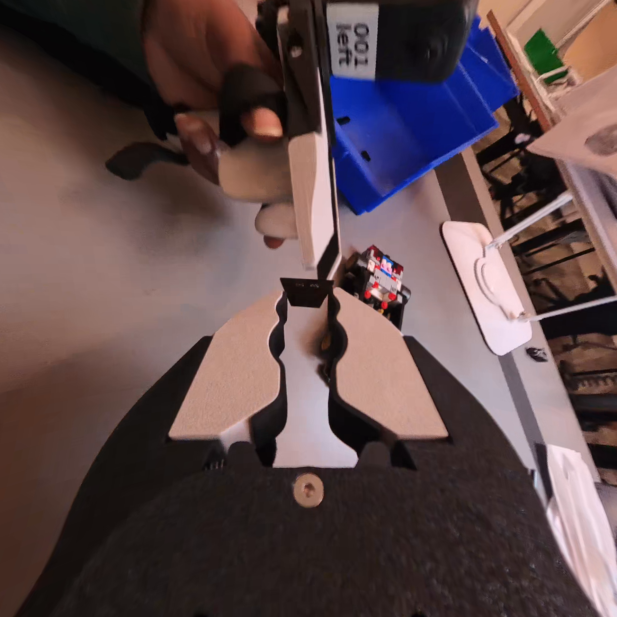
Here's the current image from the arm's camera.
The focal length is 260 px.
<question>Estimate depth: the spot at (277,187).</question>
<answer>0.126 m from the camera.</answer>
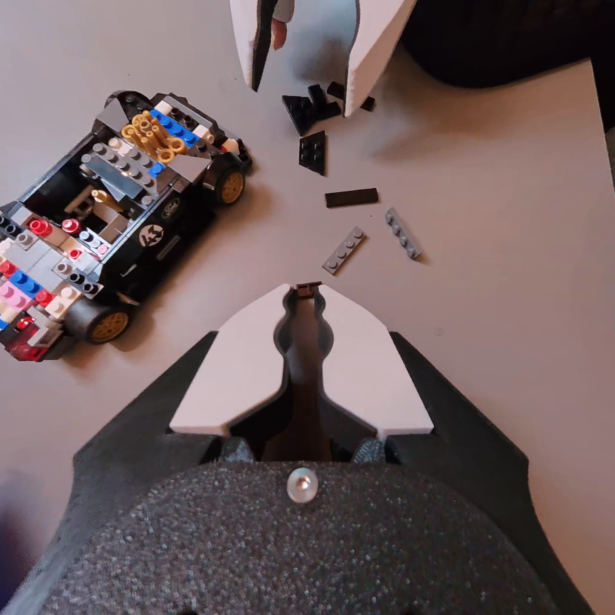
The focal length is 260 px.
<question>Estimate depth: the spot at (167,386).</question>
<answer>0.073 m from the camera.</answer>
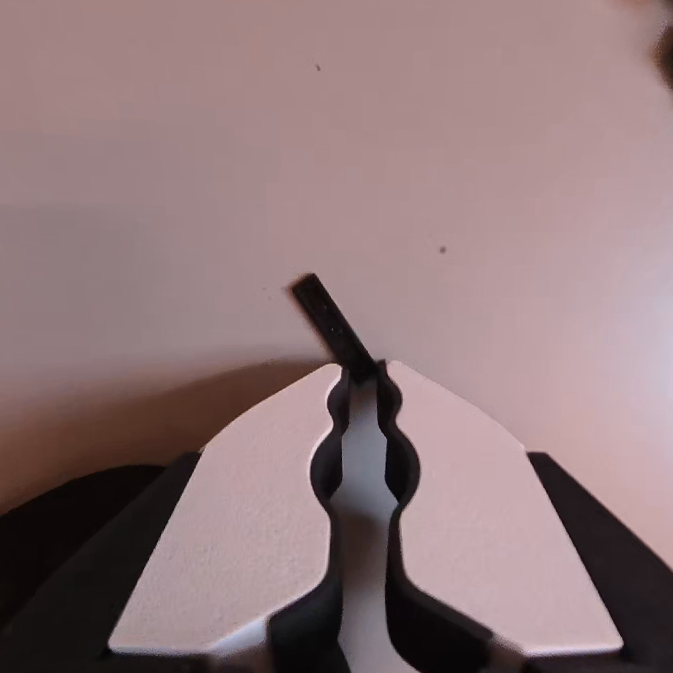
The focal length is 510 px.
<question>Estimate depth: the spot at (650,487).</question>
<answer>0.139 m from the camera.</answer>
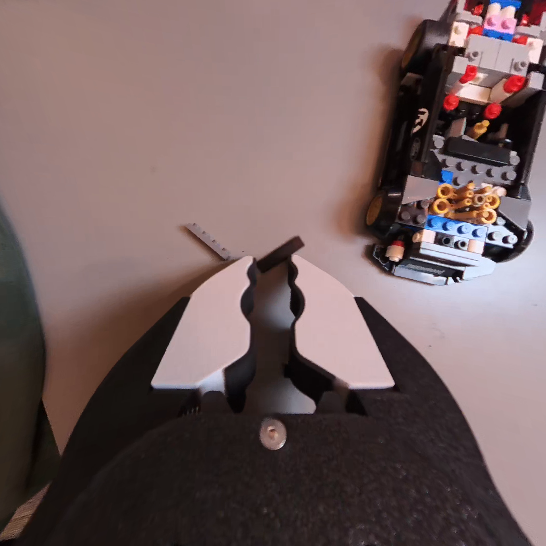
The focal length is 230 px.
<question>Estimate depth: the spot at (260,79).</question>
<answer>0.146 m from the camera.</answer>
